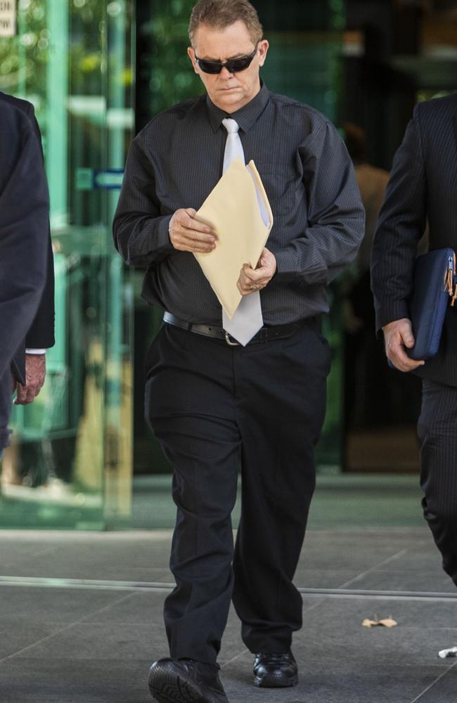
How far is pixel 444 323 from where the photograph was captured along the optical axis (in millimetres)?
8451

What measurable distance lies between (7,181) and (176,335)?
192cm

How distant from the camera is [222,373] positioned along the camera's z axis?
27.3ft

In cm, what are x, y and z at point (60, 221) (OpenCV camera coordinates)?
(-84, -65, 1391)

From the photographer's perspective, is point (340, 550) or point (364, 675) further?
point (340, 550)

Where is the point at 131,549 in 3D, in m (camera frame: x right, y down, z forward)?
(-0.47, 0.95, 13.37)

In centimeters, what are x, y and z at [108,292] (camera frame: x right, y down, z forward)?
(-61, -30, 1404)

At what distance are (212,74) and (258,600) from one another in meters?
1.69

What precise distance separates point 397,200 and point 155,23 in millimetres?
6009

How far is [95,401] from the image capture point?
46.3 feet

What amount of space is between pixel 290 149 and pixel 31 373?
3.92ft

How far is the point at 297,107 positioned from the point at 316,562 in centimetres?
444

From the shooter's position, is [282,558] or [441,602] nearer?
[282,558]

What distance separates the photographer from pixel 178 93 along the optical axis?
14533 mm

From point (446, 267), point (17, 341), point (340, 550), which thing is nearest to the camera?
point (17, 341)

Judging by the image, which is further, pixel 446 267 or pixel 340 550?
pixel 340 550

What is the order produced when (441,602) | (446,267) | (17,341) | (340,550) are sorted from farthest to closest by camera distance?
(340,550)
(441,602)
(446,267)
(17,341)

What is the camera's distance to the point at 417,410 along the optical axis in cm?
1982

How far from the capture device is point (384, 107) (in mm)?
18944

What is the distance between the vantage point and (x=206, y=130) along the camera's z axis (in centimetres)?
845

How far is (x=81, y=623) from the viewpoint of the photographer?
10.3 metres

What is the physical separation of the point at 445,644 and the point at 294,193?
200 centimetres

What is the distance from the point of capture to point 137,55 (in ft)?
47.3
